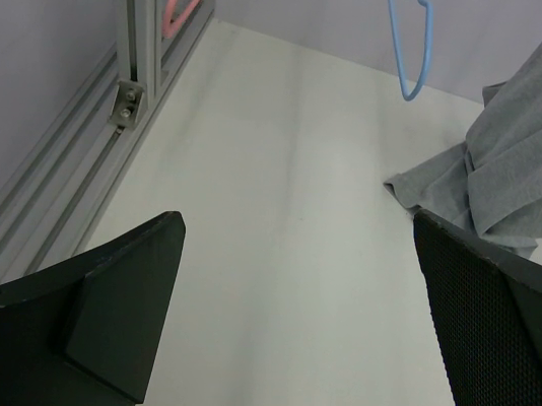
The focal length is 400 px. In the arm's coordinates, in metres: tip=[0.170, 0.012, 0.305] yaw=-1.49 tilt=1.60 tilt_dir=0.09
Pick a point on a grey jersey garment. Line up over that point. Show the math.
Grey jersey garment: pixel (538, 142)
Where the gripper would land: (208, 397)
Offset right in the picture ≈ 0.324 m
Offset up in the picture ≈ 0.248 m
Picture right, in the arm's axes = (cos(yaw), sin(yaw)) = (cos(-1.49), sin(-1.49)) = (0.081, -0.997)
Picture up, in the arm's axes = (-sin(yaw), cos(yaw)) = (0.997, 0.081)
Move = offset right × picture right + offset up × picture up = 0.324 × (0.081, -0.997) + 0.248 × (0.997, 0.081) = (0.274, -0.303) m
Target = tip + move = (0.170, 0.012) + (0.274, -0.303) = (0.444, -0.291) m
Length of the move = √(0.274² + (-0.303)²) = 0.409 m
Lined up already (within 0.02 m)? 0.409 ≥ 0.02, so no
